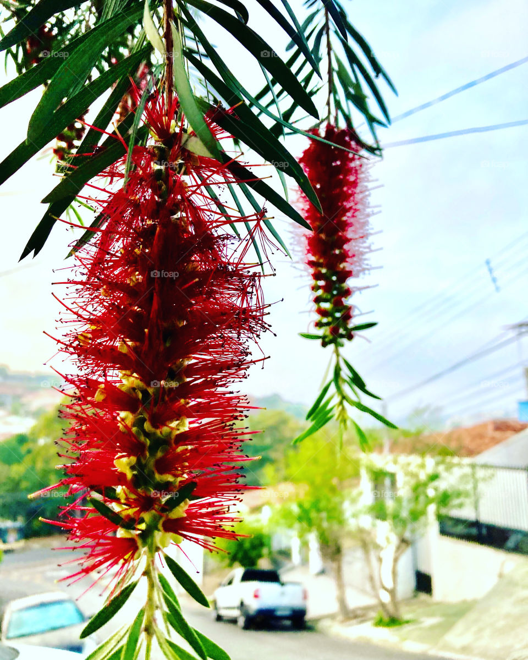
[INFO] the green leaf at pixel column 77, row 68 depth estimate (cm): 26.9
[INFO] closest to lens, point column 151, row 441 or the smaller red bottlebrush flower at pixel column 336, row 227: point column 151, row 441
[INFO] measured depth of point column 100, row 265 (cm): 27.7
